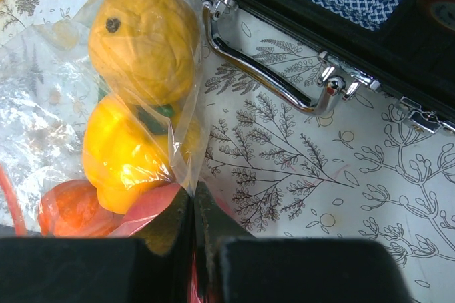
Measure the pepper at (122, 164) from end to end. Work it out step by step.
Physical size ~ 5.4 cm
Opposite edges: (91, 117), (142, 192)
Size in the image = sqrt((142 - 91)**2 + (192 - 117)**2) = 91 px
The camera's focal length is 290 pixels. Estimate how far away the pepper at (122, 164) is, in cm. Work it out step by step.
Depth = focal length * physical size / size in the image = 290 * 5.4 / 91 = 17.2 cm
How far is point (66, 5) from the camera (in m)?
0.29
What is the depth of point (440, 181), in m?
0.16
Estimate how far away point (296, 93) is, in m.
0.18
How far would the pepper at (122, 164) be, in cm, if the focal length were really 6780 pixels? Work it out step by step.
Depth = focal length * physical size / size in the image = 6780 * 5.4 / 91 = 402.3 cm
